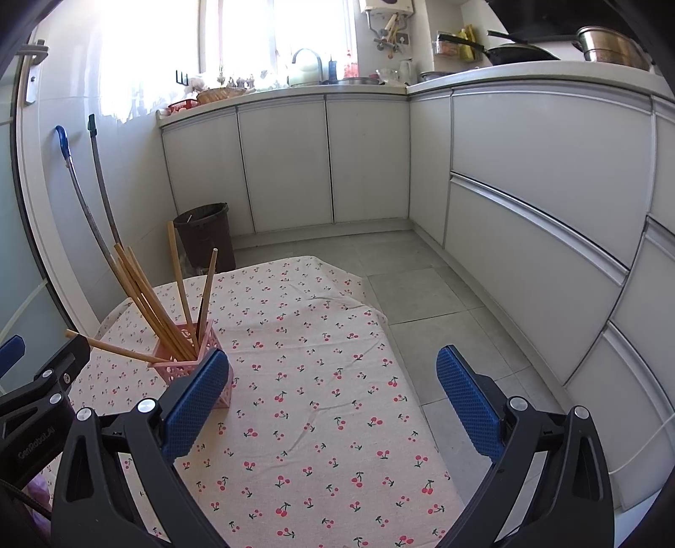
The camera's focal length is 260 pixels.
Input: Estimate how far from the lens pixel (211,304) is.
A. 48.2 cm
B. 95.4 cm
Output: A. 48.2 cm
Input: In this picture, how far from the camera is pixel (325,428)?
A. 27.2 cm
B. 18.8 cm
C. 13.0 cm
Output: A. 27.2 cm
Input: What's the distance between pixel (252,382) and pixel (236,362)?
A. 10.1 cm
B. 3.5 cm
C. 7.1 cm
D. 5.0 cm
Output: D. 5.0 cm
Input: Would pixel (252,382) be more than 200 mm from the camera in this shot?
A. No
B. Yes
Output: B. Yes
